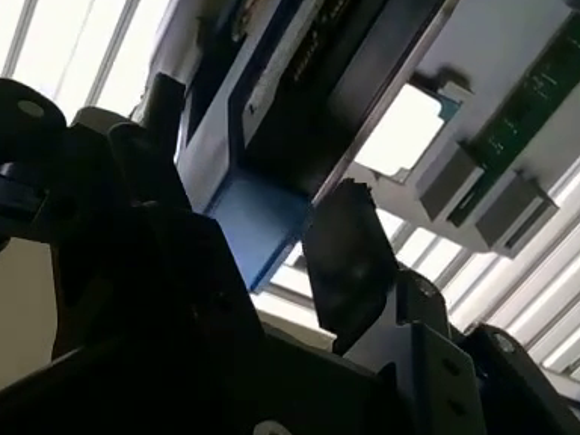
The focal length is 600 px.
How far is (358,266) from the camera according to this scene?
0.420ft

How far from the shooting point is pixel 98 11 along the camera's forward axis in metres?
0.25

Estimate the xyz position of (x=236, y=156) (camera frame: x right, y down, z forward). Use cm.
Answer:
(-1.1, -1.3, 12.5)

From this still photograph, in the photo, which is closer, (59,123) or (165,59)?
(59,123)

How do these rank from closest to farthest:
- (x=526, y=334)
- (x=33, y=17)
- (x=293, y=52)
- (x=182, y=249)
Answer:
1. (x=182, y=249)
2. (x=293, y=52)
3. (x=33, y=17)
4. (x=526, y=334)

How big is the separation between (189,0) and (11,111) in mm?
174

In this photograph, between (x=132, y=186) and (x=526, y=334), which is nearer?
(x=132, y=186)

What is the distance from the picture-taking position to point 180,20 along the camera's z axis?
253 mm

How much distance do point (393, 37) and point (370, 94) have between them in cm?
1.2

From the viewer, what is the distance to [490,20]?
263 millimetres

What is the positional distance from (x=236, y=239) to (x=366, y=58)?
4.7cm

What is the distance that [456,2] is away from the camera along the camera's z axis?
0.12 metres

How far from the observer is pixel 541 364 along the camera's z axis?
40.0 cm

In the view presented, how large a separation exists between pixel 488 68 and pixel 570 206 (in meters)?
0.10

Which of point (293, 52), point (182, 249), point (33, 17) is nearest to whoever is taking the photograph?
point (182, 249)

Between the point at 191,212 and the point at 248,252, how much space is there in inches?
1.50

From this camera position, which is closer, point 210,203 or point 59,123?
point 59,123

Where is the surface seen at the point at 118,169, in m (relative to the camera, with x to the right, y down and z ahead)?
(-0.029, -0.008, 0.099)

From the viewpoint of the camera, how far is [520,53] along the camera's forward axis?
10.73 inches

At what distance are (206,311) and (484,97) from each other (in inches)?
9.42

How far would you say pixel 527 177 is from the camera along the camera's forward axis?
31.0 centimetres

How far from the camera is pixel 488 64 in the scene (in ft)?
0.90

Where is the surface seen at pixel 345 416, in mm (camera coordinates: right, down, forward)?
(7, 26, 80)
